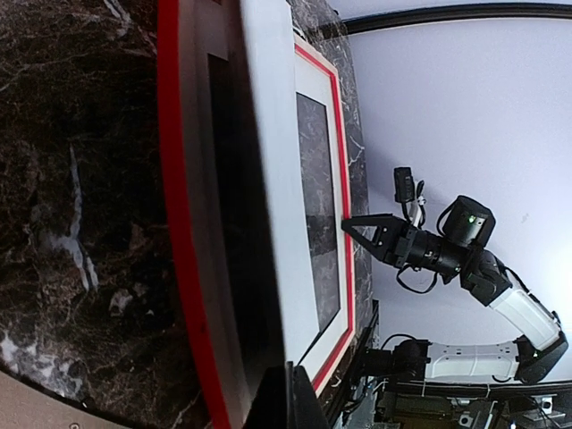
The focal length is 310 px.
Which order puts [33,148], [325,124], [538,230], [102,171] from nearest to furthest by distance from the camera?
[33,148]
[102,171]
[325,124]
[538,230]

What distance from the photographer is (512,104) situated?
21.14 inches

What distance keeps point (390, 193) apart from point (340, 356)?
0.44 metres

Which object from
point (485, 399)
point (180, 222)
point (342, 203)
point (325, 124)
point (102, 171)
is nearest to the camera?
point (102, 171)

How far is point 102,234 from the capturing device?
0.14 meters

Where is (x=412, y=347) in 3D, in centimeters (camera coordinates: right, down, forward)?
(27.5, 27.0, 55.0)

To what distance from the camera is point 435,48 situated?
23.40 inches

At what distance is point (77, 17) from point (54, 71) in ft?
0.12

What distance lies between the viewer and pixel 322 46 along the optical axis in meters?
0.44

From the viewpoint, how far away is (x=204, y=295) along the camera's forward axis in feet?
0.55

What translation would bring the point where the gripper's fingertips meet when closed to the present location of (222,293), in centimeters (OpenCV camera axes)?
(-3.7, -0.6, 9.2)

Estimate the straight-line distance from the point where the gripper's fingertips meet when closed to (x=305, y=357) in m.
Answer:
0.26

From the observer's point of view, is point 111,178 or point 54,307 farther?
point 111,178

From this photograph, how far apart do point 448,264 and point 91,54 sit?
0.48 metres

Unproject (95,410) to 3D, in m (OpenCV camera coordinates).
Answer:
(-0.096, 0.102, 0.118)

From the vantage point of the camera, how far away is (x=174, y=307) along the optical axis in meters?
0.18

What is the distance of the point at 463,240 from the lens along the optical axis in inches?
15.56

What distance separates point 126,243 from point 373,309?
0.72m

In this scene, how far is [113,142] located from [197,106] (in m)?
0.05

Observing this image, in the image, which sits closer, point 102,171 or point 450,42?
point 102,171

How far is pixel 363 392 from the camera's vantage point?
1.945ft

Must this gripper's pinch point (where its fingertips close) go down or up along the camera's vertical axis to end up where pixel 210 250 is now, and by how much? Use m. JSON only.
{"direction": "up", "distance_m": 0.034}

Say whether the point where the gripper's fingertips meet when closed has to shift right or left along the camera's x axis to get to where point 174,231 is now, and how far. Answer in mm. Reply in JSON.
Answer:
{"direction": "left", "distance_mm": 59}

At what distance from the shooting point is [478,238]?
0.39m

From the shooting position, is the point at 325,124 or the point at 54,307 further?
the point at 325,124

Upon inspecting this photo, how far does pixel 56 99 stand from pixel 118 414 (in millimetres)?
167

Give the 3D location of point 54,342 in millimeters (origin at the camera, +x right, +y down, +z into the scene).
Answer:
(-104, 59, 107)
